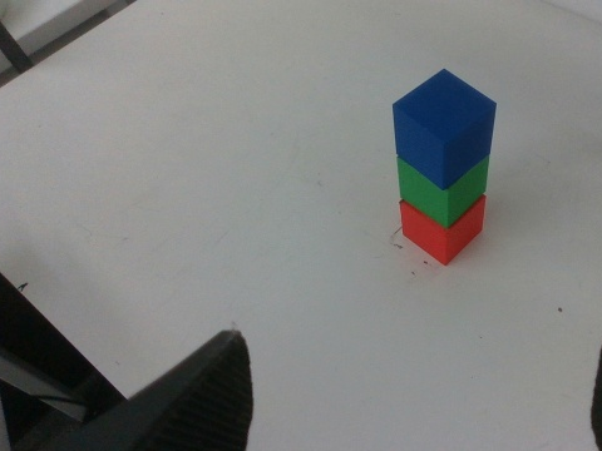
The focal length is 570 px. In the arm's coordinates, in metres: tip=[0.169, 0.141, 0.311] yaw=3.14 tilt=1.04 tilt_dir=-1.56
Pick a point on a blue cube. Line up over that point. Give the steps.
Blue cube: pixel (444, 114)
Going straight down, the gripper lands: below the image
Offset right in the image ≈ 0.026 m
Offset up in the image ≈ 0.235 m
Image right, in the arm's axes = (cos(yaw), sin(yaw)) = (cos(3.14), sin(3.14)) = (-1.000, 0.002)
Image up, in the arm's axes = (-sin(yaw), cos(yaw)) = (-0.002, -1.000)
Move = offset right × image right + offset up × image up = 0.026 × (-1.000, 0.002) + 0.235 × (-0.002, -1.000) = (-0.026, -0.235) m
New position = tip + move = (0.169, 0.141) + (-0.026, -0.235) = (0.143, -0.094) m
Distance to move = √((-0.026)² + (-0.235)²) = 0.236 m
Lined up to begin with (within 0.02 m)? 0.236 ≥ 0.02, so no
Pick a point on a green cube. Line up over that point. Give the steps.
Green cube: pixel (444, 204)
Going straight down, the gripper lands: below the image
Offset right in the image ≈ 0.029 m
Offset up in the image ≈ 0.225 m
Image right, in the arm's axes = (cos(yaw), sin(yaw)) = (cos(3.14), sin(3.14)) = (-1.000, 0.002)
Image up, in the arm's axes = (-sin(yaw), cos(yaw)) = (-0.002, -1.000)
Move = offset right × image right + offset up × image up = 0.029 × (-1.000, 0.002) + 0.225 × (-0.002, -1.000) = (-0.029, -0.225) m
New position = tip + move = (0.169, 0.141) + (-0.029, -0.225) = (0.140, -0.084) m
Distance to move = √((-0.029)² + (-0.225)²) = 0.227 m
Lined up to begin with (within 0.02 m)? 0.227 ≥ 0.02, so no
